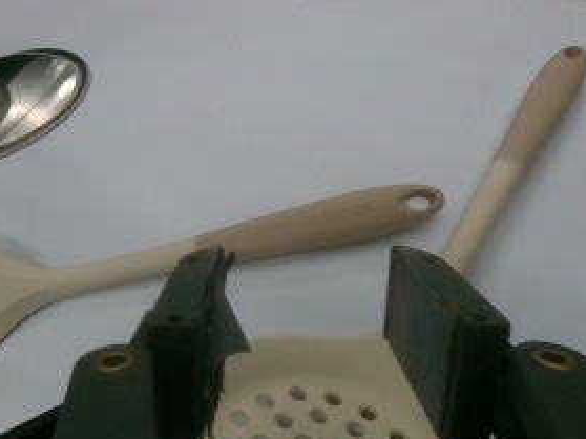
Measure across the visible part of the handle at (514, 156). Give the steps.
True span ≈ 1.6 cm
Opposite edges: (498, 147), (529, 165)
Apparent span = √((529 - 498)² + (165 - 147)²) = 36 px
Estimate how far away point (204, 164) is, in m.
0.267
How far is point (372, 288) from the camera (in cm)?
19.8
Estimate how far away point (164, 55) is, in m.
0.354
